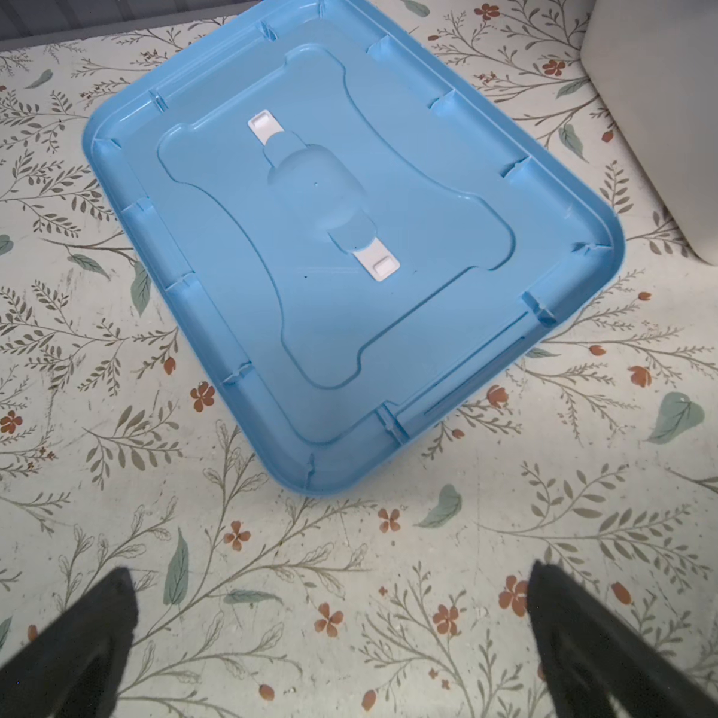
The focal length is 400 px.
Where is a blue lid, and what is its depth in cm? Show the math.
Pixel: (317, 249)
Opposite edges: (182, 329), (486, 101)
Apparent span = √((486 − 182)² + (329 − 101)²) = 380 px
Physical span ≈ 25.1 cm
Depth = focal length × physical span ÷ apparent span = 400 × 25.1 ÷ 380 = 26.4 cm
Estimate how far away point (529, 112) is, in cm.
28.7
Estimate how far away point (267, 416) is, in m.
0.235
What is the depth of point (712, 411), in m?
0.212
